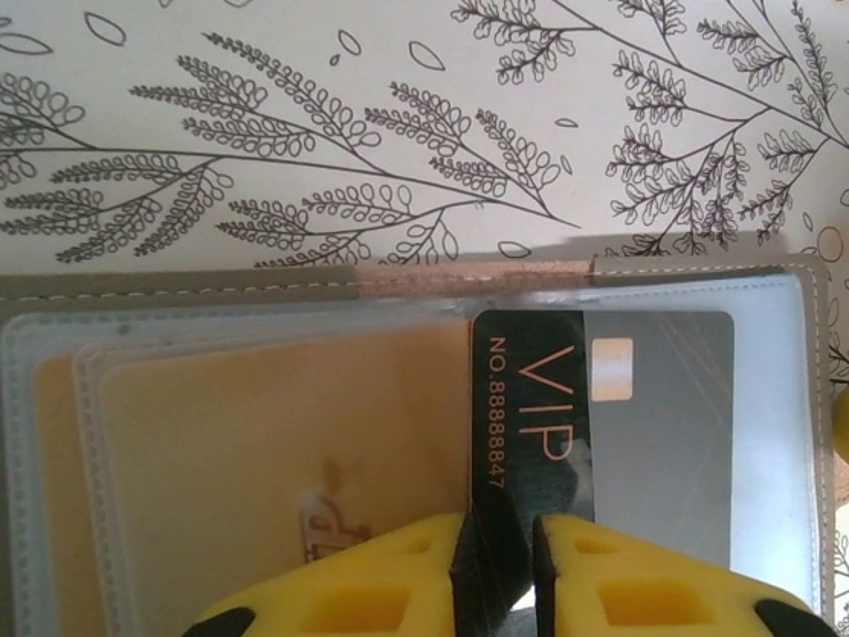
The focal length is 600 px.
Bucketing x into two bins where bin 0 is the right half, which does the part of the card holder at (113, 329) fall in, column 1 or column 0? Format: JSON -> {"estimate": "column 1"}
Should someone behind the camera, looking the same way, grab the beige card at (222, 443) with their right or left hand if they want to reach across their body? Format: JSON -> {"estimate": "right"}
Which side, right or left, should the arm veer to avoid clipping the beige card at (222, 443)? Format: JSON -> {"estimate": "right"}
